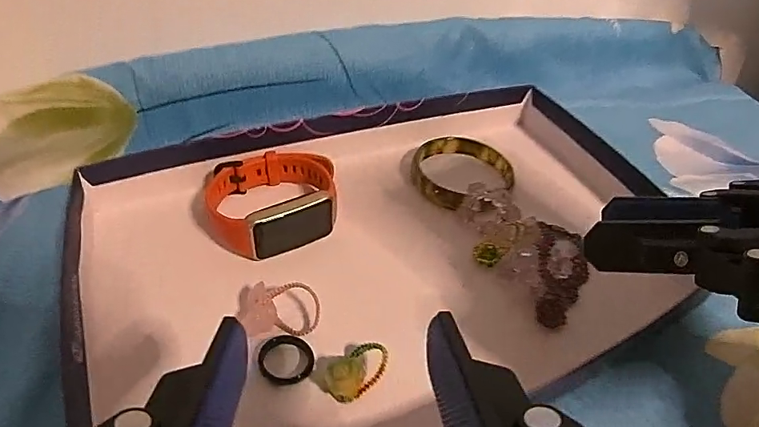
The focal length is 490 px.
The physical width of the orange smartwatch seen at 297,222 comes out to 61 mm.
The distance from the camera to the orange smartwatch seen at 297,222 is 228 mm.
